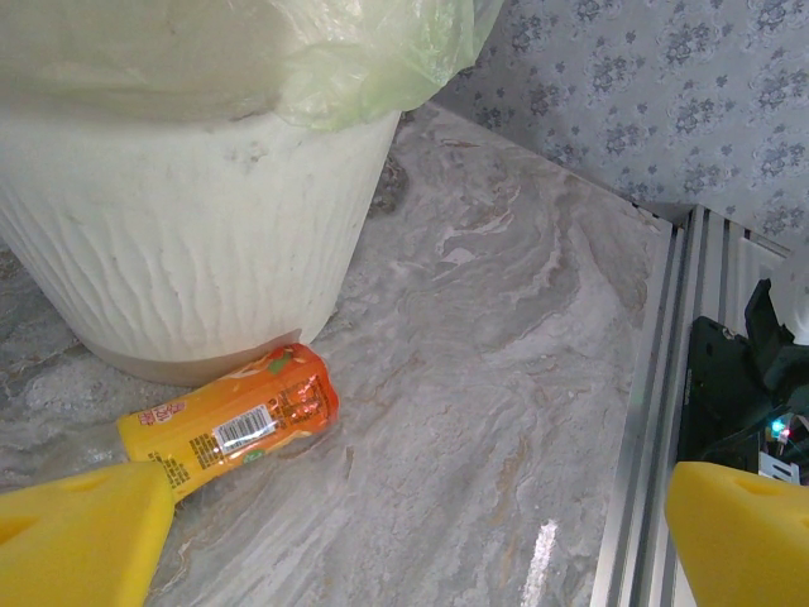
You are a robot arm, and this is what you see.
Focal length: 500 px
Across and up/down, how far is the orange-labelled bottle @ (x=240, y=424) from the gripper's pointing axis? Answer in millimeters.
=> Left by 106 millimeters / down by 123 millimeters.
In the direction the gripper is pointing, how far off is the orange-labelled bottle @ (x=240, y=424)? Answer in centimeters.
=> 16.9 centimeters.
